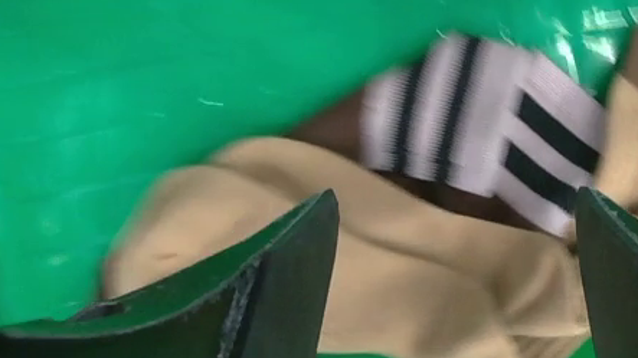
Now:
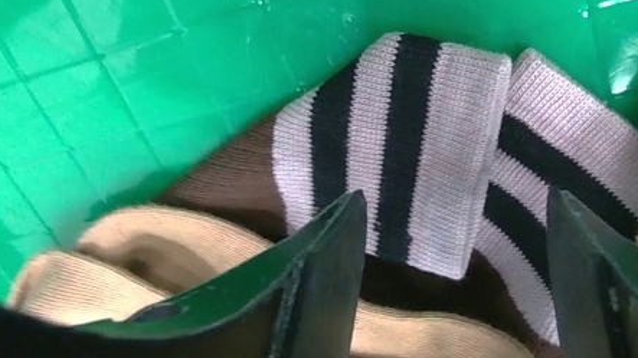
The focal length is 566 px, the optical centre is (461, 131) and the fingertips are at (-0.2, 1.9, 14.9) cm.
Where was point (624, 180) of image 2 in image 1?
[588, 131]
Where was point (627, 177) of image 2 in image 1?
[590, 129]
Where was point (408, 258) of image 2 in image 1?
[452, 179]
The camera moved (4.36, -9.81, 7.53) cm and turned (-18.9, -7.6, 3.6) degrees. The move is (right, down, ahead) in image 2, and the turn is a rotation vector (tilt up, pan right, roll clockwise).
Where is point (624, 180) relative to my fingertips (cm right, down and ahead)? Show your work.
Same point in image 1: (588, 131)
Lens distortion: small
With the camera's turn undone = (588, 131) rotated by (18.9, 7.6, -3.6) degrees = (674, -79)
Parallax in y = -79 − 180 = -259 px
Pixels from centre = -79 − 131 = -210 px
Depth = (focal length × move down − pixels from centre × move ahead) / parallax = (566 × (-9.81) − (-210) × 7.53) / (-259) = (-5552.46 − (-1581.3)) / (-259) = -3971.16 / (-259) = 15.3 cm
Right of the camera = (x − centre x) × depth / focal length = (624 − 461) × 15.3 / 566 = 4.4 cm
Down from the camera = (y − centre y) × depth / focal length = (180 − 131) × 15.3 / 566 = 1.3 cm
From the fingertips = (right, down, depth) − fingertips = (4.4, 1.3, 15.3) − (-0.2, 1.9, 14.9) = (4.6, -0.6, 0.4) cm
Between the fingers? maybe
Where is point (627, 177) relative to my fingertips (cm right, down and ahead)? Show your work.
Same point in image 1: (590, 129)
Lens distortion: small
With the camera's turn undone = (590, 129) rotated by (18.9, 7.6, -3.6) degrees = (677, -81)
Parallax in y = -81 − 177 = -258 px
Pixels from centre = -81 − 131 = -212 px
Depth = (focal length × move down − pixels from centre × move ahead) / parallax = (566 × (-9.81) − (-212) × 7.53) / (-258) = (-5552.46 − (-1596.36)) / (-258) = -3956.1 / (-258) = 15.3 cm
Right of the camera = (x − centre x) × depth / focal length = (627 − 461) × 15.3 / 566 = 4.5 cm
Down from the camera = (y − centre y) × depth / focal length = (177 − 131) × 15.3 / 566 = 1.2 cm
From the fingertips = (right, down, depth) − fingertips = (4.5, 1.2, 15.3) − (-0.2, 1.9, 14.9) = (4.7, -0.7, 0.4) cm
Between the fingers? maybe
